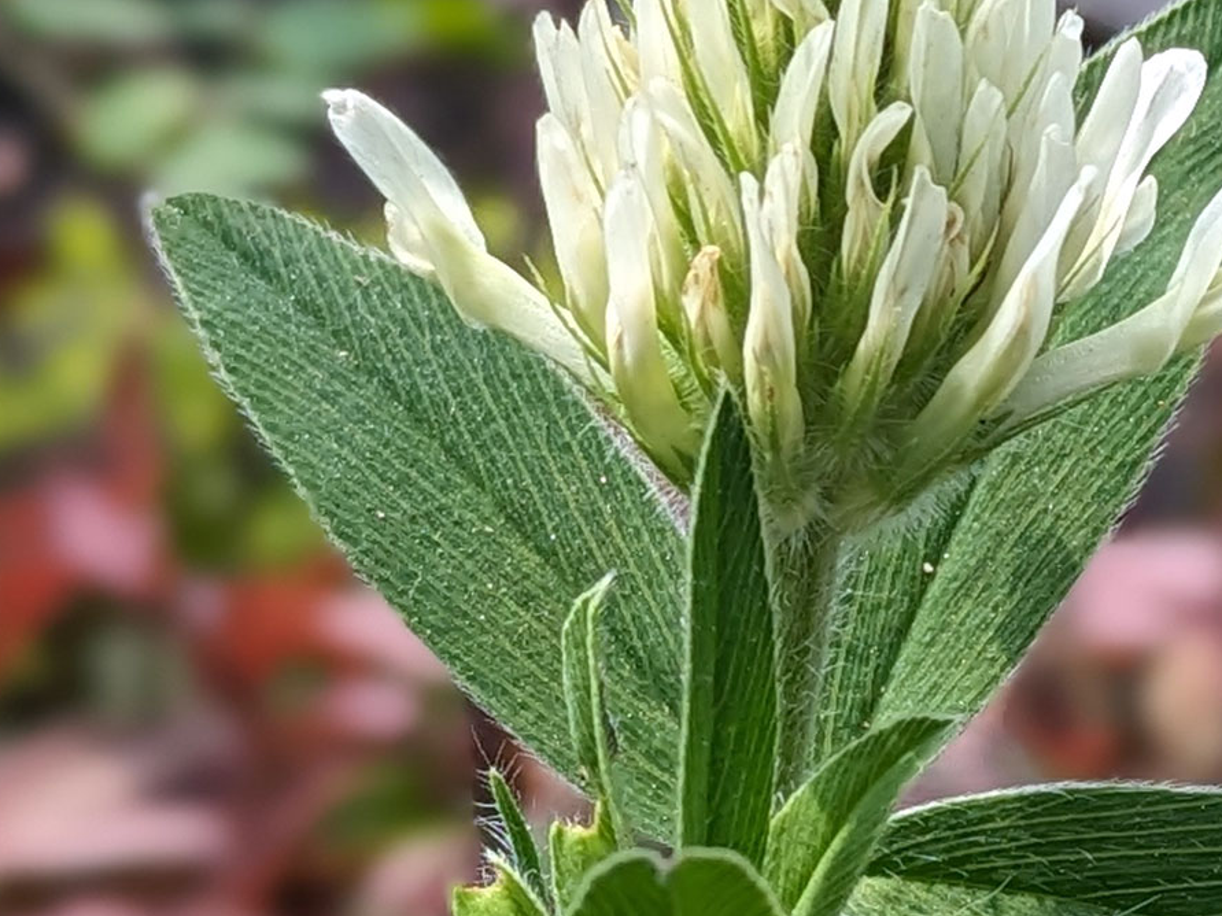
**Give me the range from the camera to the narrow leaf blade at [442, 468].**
around 17.9 centimeters

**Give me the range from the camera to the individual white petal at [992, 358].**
around 16.2 centimeters

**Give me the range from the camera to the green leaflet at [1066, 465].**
around 18.2 centimeters

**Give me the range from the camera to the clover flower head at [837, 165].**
around 16.4 centimeters

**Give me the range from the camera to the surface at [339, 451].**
around 17.9 centimeters

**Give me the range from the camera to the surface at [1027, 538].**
around 18.0 centimeters

